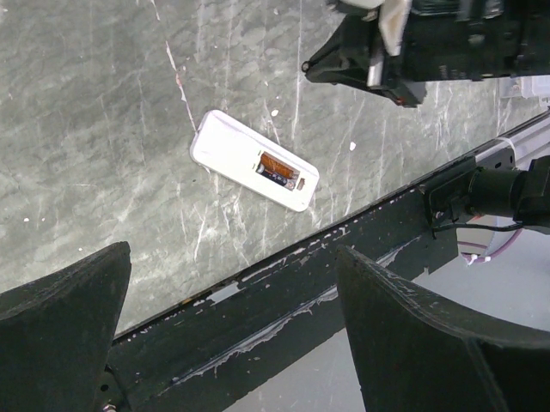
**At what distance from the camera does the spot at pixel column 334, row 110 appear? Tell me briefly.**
40.3 cm or so.

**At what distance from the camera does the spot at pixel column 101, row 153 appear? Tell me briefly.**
28.4 cm or so.

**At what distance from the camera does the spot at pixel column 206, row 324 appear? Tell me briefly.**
34.8 cm or so.

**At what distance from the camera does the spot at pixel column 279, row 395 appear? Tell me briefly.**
39.9 cm or so.

